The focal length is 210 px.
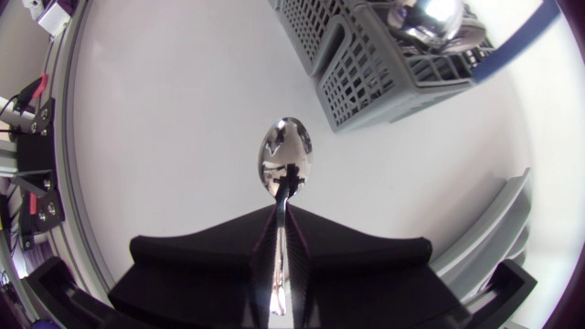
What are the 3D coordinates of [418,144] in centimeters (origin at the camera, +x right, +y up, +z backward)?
(15.1, 1.0, -20.0)

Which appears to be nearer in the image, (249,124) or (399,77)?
(399,77)

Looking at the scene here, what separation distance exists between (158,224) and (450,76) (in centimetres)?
25.4

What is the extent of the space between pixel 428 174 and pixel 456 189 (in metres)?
0.065

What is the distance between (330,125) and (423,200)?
0.458ft

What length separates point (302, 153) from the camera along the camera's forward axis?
9.6cm

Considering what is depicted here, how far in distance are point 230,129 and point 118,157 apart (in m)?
0.132

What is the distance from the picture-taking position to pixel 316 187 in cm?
18.4

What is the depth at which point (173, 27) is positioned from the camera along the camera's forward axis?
19.1 centimetres

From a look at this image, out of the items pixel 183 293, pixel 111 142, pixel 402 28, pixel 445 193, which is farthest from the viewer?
pixel 445 193

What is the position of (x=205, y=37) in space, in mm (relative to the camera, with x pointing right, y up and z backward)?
(-87, 128, -192)

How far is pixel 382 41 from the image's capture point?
0.250 ft

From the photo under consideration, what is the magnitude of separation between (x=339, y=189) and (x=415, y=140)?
0.356 ft

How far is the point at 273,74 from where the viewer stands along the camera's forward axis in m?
0.193

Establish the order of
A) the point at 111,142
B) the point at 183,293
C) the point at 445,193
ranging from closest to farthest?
the point at 183,293, the point at 111,142, the point at 445,193

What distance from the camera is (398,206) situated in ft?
0.622

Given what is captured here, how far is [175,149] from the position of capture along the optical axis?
177 millimetres

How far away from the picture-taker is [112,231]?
0.160 meters

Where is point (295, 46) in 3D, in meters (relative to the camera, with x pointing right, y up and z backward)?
(0.012, 0.110, -0.192)

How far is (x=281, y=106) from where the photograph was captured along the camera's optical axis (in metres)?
0.190

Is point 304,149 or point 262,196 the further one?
point 262,196

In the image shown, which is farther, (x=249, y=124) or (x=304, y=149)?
(x=249, y=124)

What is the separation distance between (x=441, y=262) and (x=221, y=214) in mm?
243
